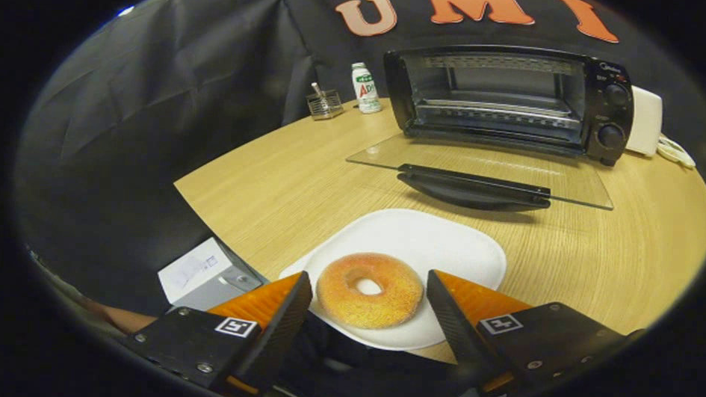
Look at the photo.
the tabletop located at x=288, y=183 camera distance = 43 cm
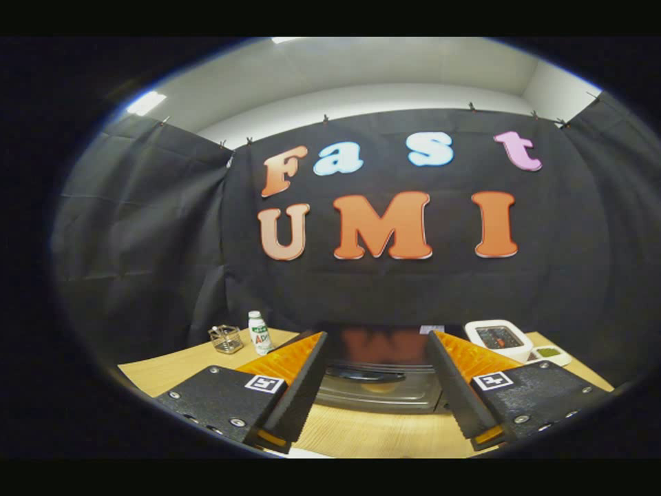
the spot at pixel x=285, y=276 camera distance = 110 cm
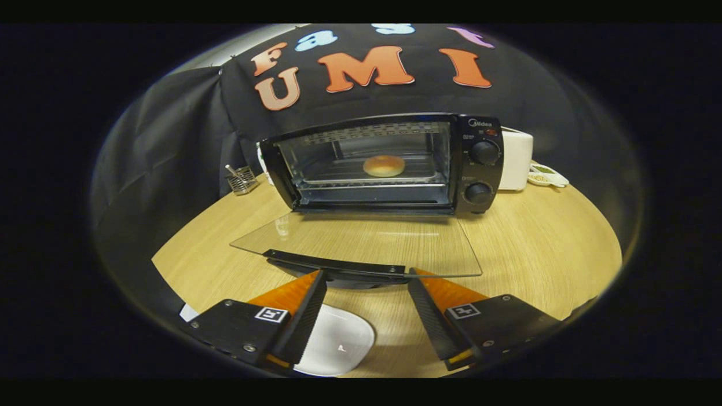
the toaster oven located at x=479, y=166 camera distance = 24 cm
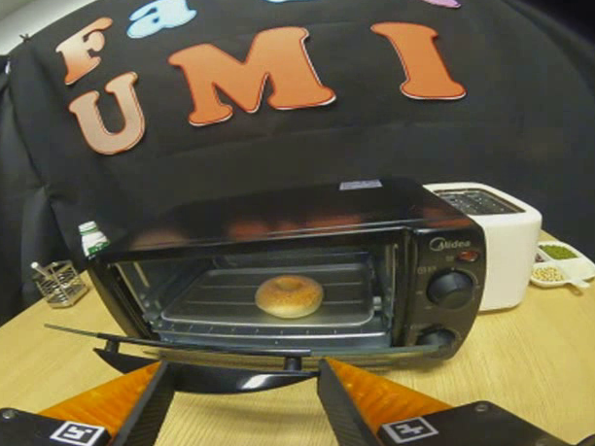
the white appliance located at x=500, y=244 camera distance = 34 cm
